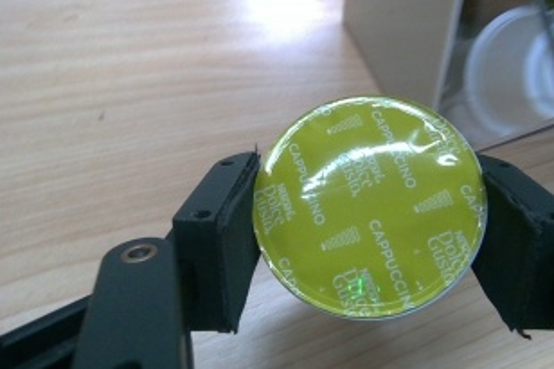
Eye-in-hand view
**width of the capsule (cm)? No need to be exact. Just the number.**
5

